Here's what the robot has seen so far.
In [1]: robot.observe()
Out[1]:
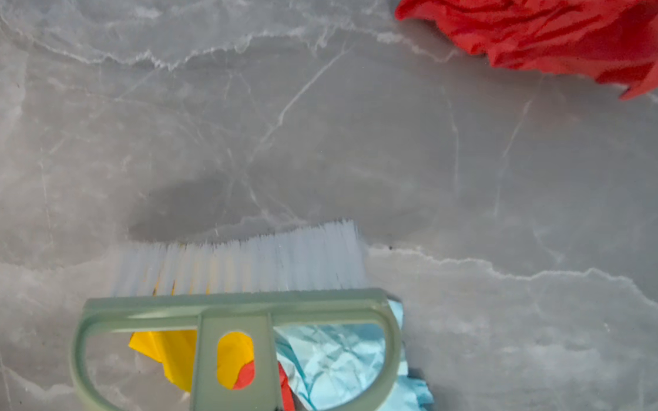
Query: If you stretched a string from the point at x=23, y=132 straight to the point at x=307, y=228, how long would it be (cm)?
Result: 14.9 cm.
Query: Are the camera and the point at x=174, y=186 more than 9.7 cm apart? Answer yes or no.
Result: Yes.
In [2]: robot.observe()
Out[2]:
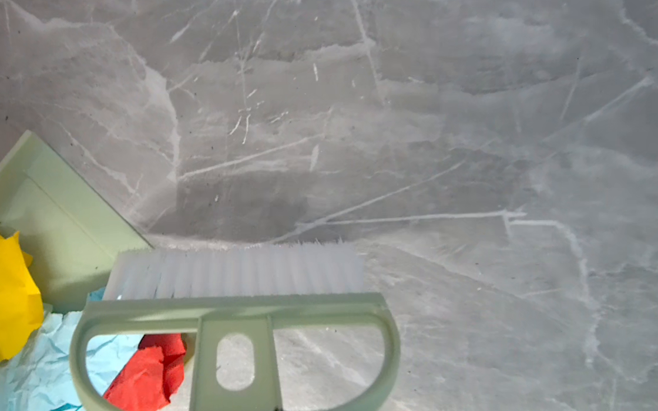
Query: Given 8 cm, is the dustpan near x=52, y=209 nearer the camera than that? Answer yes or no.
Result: No.
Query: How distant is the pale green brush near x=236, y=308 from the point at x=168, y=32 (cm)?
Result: 13.7 cm.
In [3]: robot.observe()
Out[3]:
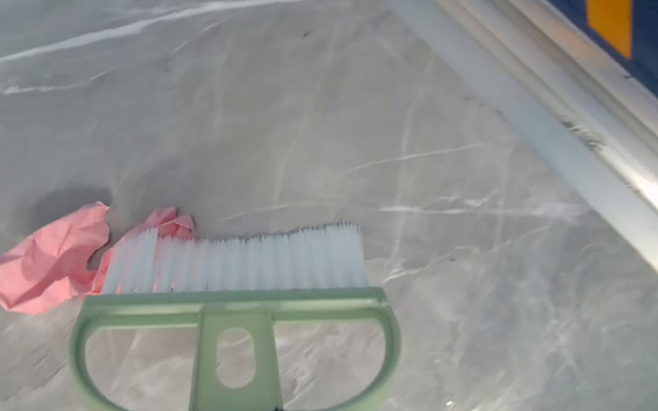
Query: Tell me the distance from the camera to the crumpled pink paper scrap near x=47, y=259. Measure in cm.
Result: 16.2 cm.
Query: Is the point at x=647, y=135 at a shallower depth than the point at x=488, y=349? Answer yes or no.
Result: No.
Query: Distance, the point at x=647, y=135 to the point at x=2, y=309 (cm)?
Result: 33.6 cm.
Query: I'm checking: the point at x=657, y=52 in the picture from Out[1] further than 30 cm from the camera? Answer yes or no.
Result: No.
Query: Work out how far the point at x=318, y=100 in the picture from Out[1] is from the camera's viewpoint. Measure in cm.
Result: 18.4 cm.
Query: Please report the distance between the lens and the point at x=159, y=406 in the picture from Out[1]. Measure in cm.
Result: 16.5 cm.
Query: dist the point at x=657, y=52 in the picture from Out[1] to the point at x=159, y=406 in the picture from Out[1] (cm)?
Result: 22.6 cm.
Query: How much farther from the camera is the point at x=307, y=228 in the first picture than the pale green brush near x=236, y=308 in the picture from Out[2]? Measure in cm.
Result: 7.0 cm.
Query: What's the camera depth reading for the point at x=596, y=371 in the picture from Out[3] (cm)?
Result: 18.7 cm.
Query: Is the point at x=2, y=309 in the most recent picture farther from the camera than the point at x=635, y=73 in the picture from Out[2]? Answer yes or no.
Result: No.
